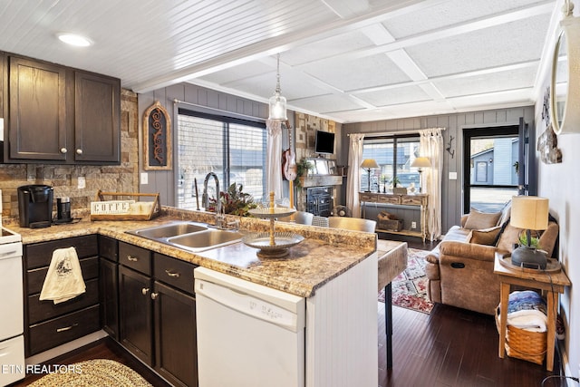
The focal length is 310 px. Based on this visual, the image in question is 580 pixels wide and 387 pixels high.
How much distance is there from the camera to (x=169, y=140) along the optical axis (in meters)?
3.60

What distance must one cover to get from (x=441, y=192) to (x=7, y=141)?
6.24m

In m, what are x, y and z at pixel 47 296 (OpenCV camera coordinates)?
(-1.63, 0.69, 2.11)

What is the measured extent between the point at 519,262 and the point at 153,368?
259 centimetres

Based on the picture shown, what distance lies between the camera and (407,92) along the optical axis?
174 inches

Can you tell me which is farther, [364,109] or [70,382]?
[364,109]

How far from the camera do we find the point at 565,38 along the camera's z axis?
1282 mm

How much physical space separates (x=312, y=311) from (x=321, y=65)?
9.10 ft

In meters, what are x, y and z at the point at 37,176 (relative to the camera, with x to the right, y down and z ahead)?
(-2.18, -0.15, 2.71)

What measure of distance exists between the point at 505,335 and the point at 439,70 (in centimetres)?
268

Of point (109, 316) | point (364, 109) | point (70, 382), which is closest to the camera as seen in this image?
point (70, 382)

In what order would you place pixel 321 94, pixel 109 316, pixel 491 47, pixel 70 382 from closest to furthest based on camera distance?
pixel 70 382
pixel 109 316
pixel 491 47
pixel 321 94

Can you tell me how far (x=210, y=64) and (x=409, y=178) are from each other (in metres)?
5.04

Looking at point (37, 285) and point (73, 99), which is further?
point (73, 99)

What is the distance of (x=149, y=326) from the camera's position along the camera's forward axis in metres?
1.96

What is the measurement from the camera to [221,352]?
1.44 metres

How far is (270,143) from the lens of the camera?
4973 mm

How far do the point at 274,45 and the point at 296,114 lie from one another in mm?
3426

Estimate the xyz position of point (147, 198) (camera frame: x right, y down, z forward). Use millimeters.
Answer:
(-1556, 49, 3422)

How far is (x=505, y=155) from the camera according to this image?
5.58 metres

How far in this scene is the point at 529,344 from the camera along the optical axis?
7.17 ft

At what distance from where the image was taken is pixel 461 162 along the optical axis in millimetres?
5836

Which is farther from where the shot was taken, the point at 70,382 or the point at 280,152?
the point at 280,152
